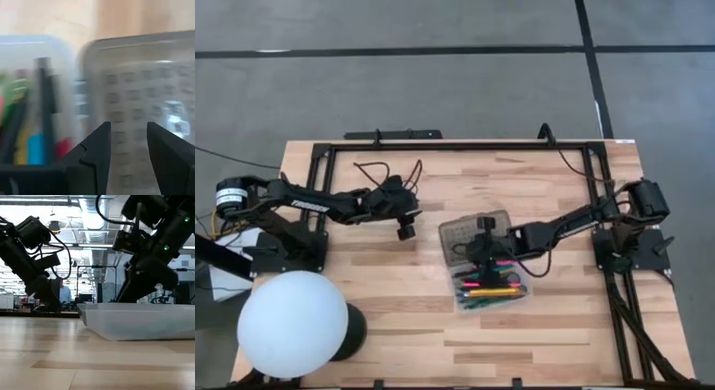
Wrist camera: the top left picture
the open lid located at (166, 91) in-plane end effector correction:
42 mm right and 2 mm up
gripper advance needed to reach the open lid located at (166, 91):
67 mm
